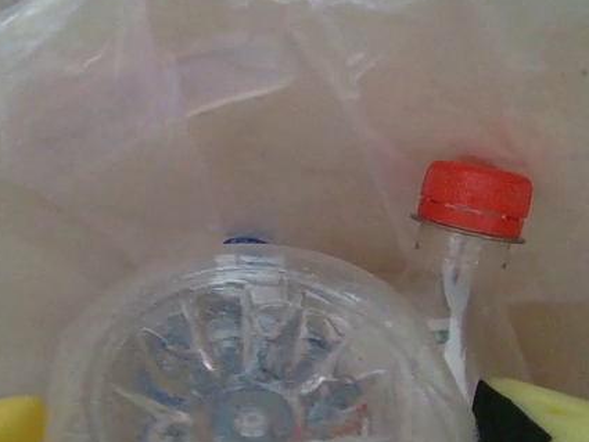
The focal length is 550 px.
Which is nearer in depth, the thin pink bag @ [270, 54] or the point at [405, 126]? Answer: the thin pink bag @ [270, 54]
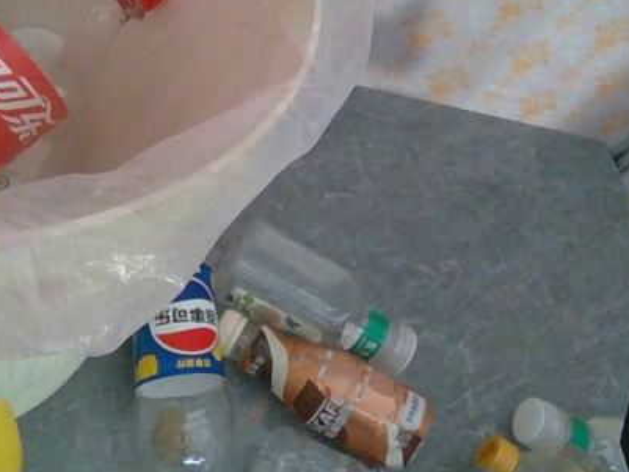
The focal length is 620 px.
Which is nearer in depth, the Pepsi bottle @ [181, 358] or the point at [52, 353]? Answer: the point at [52, 353]
